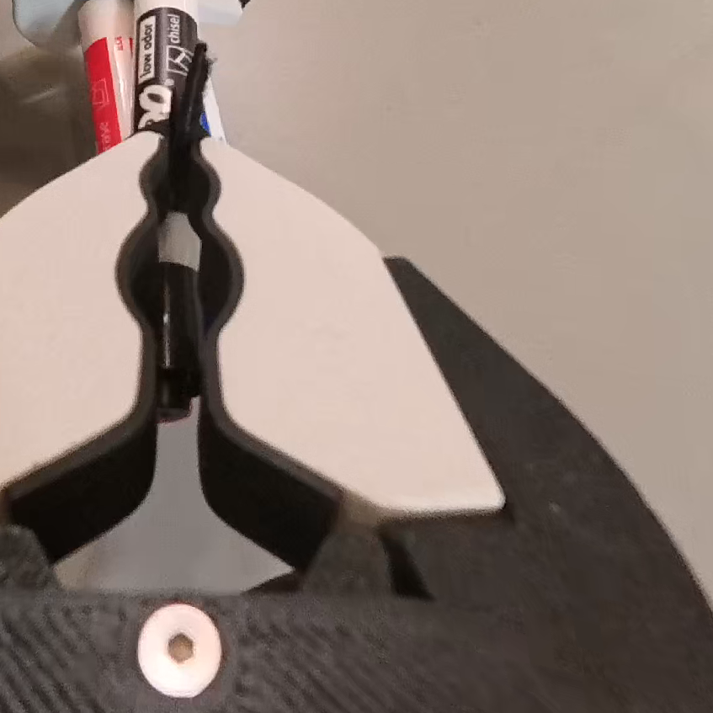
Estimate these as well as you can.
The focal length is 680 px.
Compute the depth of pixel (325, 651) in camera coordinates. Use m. 0.059 m
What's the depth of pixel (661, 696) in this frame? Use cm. 6.8 cm
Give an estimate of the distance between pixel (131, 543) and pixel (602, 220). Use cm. 19.1 cm
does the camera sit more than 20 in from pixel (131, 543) no
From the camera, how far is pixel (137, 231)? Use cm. 9.4 cm
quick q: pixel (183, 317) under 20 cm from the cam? yes
